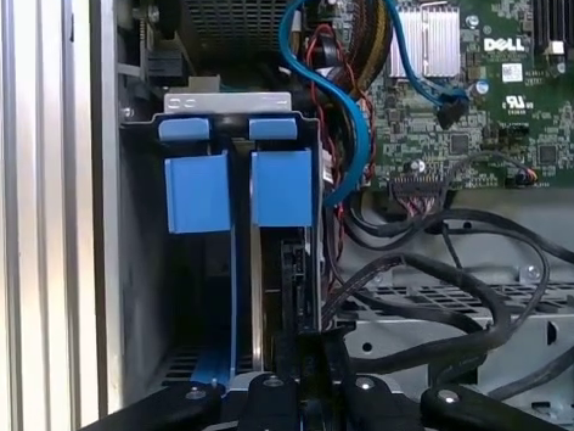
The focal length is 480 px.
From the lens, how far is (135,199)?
0.175 meters

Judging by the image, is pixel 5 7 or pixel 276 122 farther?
pixel 5 7

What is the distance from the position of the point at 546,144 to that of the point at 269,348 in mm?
244

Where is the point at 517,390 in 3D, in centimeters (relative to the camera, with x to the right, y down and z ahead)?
(10.7, 8.1, 22.8)

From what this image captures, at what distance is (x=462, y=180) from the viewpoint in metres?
0.313

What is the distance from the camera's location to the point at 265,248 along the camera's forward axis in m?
0.176

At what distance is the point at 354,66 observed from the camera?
9.85 inches

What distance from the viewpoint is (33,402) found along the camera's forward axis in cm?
30.6

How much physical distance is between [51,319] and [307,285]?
0.691 feet

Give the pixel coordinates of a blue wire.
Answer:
[347,100]

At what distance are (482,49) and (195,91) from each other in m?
0.203

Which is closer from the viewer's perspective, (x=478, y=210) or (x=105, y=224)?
(x=105, y=224)

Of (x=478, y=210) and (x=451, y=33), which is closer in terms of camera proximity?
(x=451, y=33)

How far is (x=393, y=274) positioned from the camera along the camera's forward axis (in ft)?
1.027

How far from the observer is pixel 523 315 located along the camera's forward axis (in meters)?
0.232

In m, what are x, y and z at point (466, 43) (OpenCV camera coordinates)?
(0.115, -0.110, 0.309)

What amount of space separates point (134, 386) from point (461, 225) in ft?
0.774

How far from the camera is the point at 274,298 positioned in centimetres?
17.5
